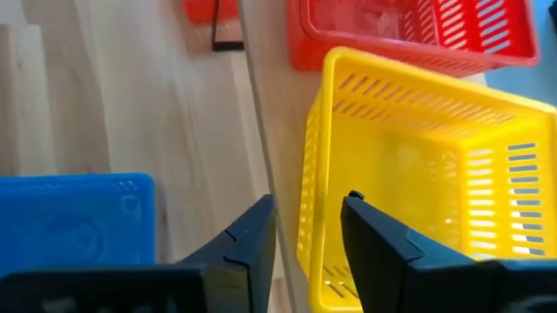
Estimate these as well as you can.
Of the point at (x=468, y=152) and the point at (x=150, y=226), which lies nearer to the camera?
point at (x=468, y=152)
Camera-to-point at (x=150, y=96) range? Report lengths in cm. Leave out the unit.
28.6
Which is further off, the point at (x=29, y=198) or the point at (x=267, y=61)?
point at (x=29, y=198)
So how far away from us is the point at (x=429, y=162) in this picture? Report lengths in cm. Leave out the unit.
20.0
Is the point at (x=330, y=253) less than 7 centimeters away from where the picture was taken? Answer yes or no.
No.
